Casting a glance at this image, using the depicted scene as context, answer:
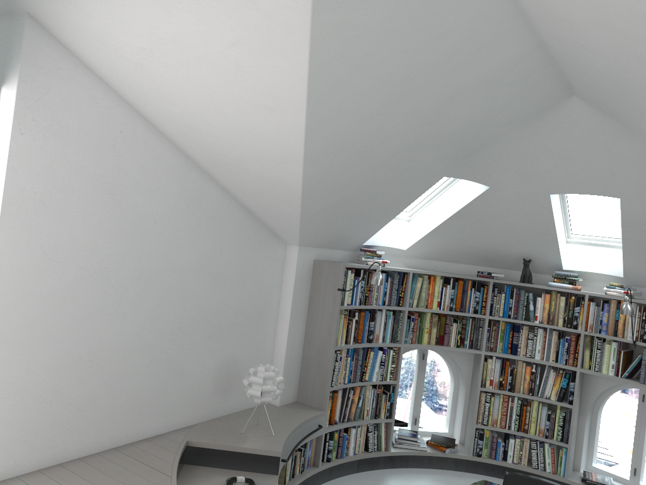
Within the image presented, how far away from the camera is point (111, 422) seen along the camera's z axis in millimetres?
3759

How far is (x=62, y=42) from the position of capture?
322 centimetres

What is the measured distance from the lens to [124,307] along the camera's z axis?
3756mm

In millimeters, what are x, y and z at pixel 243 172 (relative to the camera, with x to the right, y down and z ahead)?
(-569, -385, 4020)

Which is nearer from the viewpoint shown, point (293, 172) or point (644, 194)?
point (293, 172)

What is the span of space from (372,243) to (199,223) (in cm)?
210

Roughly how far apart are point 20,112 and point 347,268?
3222 mm

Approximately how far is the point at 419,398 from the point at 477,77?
7.21 m

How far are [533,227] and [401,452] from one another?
8.74 feet

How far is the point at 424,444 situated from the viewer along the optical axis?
19.6 ft

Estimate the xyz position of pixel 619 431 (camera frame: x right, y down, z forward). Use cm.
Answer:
(1326, 919, 2498)

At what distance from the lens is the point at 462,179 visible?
4922mm

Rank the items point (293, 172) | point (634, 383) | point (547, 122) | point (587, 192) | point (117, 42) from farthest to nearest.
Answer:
point (634, 383)
point (587, 192)
point (547, 122)
point (293, 172)
point (117, 42)

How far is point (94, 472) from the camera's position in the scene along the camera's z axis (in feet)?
11.2

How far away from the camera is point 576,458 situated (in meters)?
5.87

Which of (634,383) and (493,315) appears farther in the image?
(493,315)

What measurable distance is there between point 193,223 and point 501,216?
300 cm

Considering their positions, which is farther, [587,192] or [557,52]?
[587,192]

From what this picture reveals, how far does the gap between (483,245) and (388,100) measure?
124 inches

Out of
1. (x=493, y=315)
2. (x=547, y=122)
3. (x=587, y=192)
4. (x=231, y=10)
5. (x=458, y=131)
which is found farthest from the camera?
(x=493, y=315)

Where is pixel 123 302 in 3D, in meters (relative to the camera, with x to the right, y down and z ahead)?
(-1.34, 0.51, 3.74)

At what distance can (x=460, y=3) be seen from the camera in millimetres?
2606

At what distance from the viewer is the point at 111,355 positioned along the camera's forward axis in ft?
12.2
